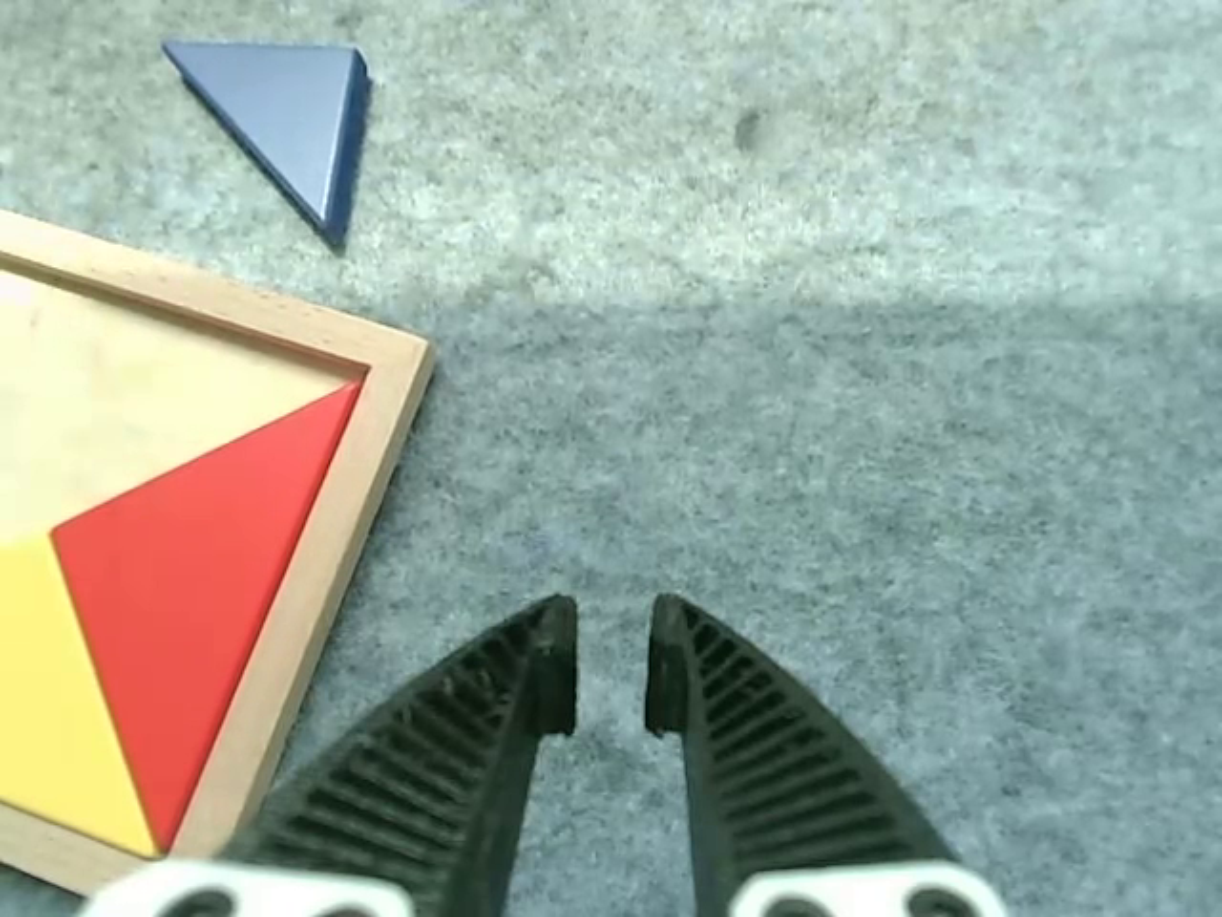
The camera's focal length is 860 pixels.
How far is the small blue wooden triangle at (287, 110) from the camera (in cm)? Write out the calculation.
Actual size ~ 3.4 cm
Endpoints: (246, 149), (355, 49)
Size in the image = sqrt((355 - 246)**2 + (149 - 49)**2) = 148 px
Distance = focal length * actual size / size in the image = 860 * 3.4 / 148 = 19.8 cm
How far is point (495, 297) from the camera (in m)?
0.192
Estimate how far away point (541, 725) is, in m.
0.111
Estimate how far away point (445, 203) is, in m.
0.199
